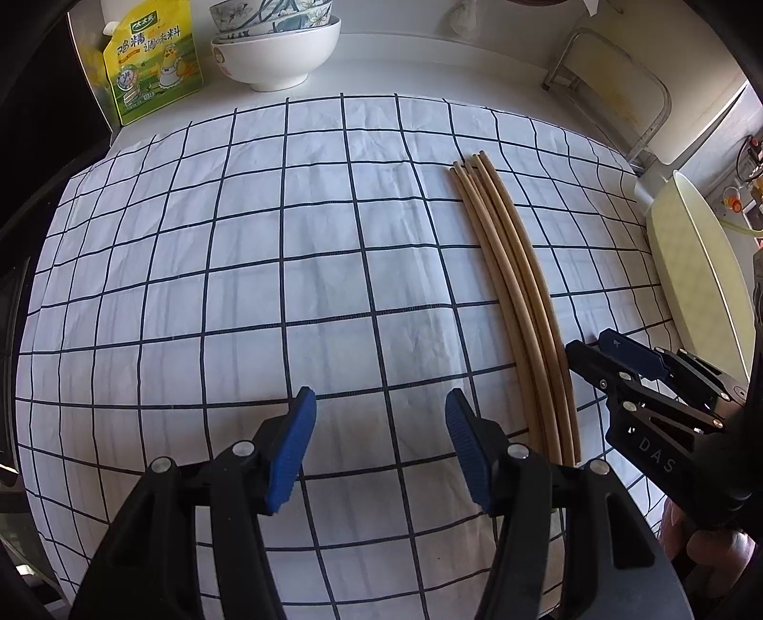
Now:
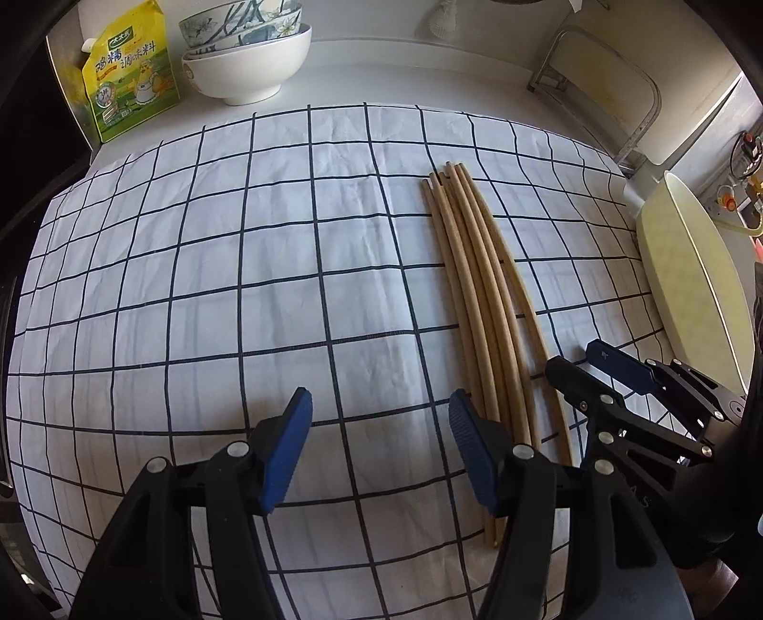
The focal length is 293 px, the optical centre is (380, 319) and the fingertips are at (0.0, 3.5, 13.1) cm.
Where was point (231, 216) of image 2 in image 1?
[269, 193]
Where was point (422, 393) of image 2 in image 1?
[461, 364]
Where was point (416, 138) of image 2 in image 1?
[444, 129]
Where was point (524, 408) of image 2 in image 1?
[561, 379]
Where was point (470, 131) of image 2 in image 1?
[494, 125]
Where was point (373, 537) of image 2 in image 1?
[413, 507]
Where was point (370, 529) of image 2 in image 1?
[411, 498]
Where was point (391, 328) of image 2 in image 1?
[432, 301]
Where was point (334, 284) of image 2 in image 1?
[376, 260]
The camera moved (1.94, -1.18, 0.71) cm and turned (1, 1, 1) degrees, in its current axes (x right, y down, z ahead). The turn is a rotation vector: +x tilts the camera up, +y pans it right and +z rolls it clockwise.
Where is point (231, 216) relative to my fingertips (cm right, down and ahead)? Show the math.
Match in image 1: (269, 193)
Lens distortion: too large to triangulate
Estimated depth ~ 16.5 cm
Right of the camera ~ -9.7 cm
Down from the camera ~ -6.8 cm
From the fingertips = (right, down, depth) - fingertips = (-9.7, -6.8, 16.5) - (0.0, 3.5, 13.1) = (-9.7, -10.3, 3.4) cm
Between the fingers? no
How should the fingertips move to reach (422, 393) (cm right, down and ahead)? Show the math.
Match in image 1: (461, 364)
Lens distortion: small
With the camera's turn undone = (461, 364) rotated by (-1, -1, -1) degrees = (457, 368)
Disparity in x = 457 - 422 = 35 px
Pixels from centre = 457 - 380 = 77 px
Depth = (focal length * move right - pixels from centre * move ahead) / disparity = (293 * 1.94 - 77 * 0.71) / 35 = (568.42 - 54.67) / 35 = 513.75 / 35 = 14.7 cm
Right of the camera = (x - centre x) * depth / focal length = (422 - 380) * 14.7 / 293 = 2.1 cm
Down from the camera = (y - centre y) * depth / focal length = (393 - 319) * 14.7 / 293 = 3.7 cm
From the fingertips = (right, down, depth) - fingertips = (2.1, 3.7, 14.7) - (0.0, 3.5, 13.1) = (2.1, 0.2, 1.6) cm
Between the fingers? maybe
